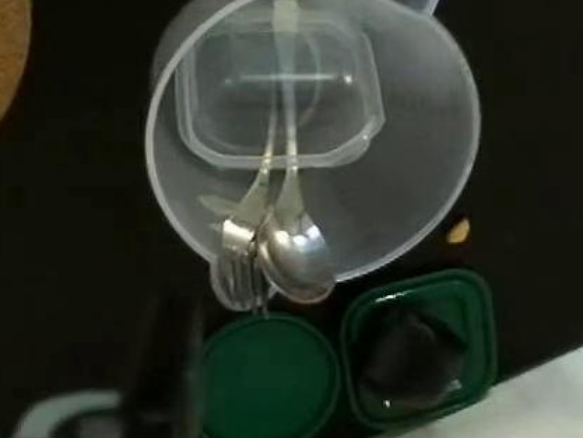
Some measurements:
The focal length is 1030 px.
Input: Need the closer of point (580,30) and point (182,25) to the camera. Return JSON.
Output: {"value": "point (182,25)"}
Input: Need the closer of point (501,291) and point (358,255) to the camera. Return JSON.
Output: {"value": "point (358,255)"}
Input: Need the closer of point (392,280) and point (67,2) to the camera. Return JSON.
Output: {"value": "point (67,2)"}
Input: Work out how far the square green lid located at (470,318) is from the camera's viewpoint. [cm] Return JSON.
Output: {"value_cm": 58.2}
